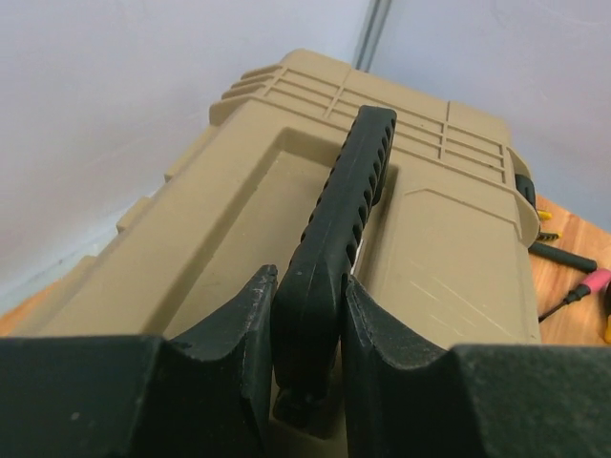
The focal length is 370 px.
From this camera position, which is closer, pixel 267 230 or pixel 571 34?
pixel 267 230

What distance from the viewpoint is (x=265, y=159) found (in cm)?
22.5

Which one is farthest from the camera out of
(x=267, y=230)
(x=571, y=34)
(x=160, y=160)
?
(x=571, y=34)

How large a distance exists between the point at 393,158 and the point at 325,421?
0.547 feet

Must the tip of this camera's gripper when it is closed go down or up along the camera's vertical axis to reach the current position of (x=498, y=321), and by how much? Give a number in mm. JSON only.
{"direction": "down", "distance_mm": 24}

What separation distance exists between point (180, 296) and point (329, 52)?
0.58 meters

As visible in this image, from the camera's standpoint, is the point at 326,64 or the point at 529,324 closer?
the point at 529,324

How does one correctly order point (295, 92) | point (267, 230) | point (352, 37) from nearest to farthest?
point (267, 230) < point (295, 92) < point (352, 37)

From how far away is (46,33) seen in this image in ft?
0.88

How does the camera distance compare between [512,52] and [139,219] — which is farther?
[512,52]

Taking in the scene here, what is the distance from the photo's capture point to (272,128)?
238mm

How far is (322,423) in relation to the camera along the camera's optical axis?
0.418ft

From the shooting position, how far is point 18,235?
33.9 cm

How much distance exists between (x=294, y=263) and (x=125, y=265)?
0.270 ft

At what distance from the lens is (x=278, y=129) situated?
0.24 m

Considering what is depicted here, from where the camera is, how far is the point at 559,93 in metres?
0.58

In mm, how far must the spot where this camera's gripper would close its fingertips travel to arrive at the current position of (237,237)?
63

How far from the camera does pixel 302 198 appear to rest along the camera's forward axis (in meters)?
0.22

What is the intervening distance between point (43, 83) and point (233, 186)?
20.7cm

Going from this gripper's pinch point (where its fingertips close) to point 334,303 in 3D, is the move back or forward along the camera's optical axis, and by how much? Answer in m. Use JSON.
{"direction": "back", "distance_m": 0.038}

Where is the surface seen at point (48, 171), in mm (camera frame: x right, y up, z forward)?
(-235, 55, 329)

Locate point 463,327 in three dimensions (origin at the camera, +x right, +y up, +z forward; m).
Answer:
(0.070, -0.044, 0.170)

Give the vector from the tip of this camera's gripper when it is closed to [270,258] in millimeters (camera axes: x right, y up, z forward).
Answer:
(-20, 5, 44)

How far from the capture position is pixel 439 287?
7.13 inches

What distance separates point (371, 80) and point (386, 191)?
122mm

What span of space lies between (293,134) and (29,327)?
0.565 ft

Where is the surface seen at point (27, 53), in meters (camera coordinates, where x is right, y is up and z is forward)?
(-0.205, 0.129, 0.266)
